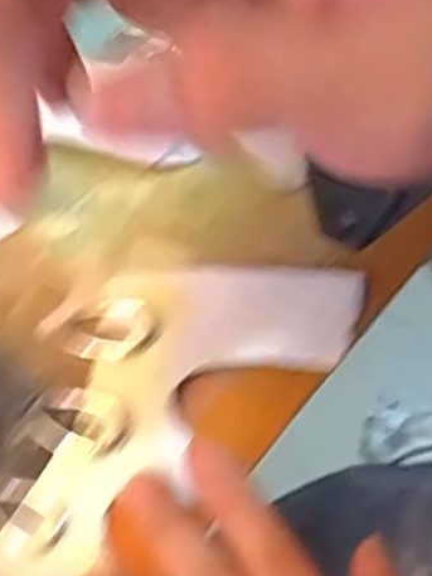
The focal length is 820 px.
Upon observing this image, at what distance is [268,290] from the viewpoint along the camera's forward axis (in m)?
0.31

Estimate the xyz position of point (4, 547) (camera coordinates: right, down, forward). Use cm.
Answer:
(-6.7, 8.3, 25.5)

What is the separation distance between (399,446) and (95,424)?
2.833 feet

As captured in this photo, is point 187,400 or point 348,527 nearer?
point 187,400

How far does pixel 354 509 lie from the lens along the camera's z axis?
48.5cm

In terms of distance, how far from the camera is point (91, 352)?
0.29m

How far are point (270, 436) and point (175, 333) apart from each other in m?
0.05

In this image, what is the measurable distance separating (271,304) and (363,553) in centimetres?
9.3

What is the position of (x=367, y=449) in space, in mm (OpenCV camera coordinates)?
(197, 213, 1109)

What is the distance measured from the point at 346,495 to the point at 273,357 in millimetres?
232

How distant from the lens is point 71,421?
10.98 inches

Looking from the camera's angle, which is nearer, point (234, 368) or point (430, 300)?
point (234, 368)

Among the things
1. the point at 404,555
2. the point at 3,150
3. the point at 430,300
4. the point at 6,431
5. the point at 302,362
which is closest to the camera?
the point at 3,150

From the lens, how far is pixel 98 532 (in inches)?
10.32

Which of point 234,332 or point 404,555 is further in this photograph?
point 404,555

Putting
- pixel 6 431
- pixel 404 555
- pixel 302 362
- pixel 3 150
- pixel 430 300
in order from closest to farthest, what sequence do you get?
pixel 3 150, pixel 6 431, pixel 302 362, pixel 404 555, pixel 430 300

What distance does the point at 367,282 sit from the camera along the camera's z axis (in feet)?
1.03

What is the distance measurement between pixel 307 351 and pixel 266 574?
9.4 centimetres

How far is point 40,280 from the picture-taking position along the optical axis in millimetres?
301

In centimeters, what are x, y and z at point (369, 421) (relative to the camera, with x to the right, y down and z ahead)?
(20.3, 17.9, 112.4)

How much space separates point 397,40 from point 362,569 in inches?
6.57

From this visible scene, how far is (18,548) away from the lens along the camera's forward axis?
0.26 m

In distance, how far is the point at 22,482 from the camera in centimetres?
26.6
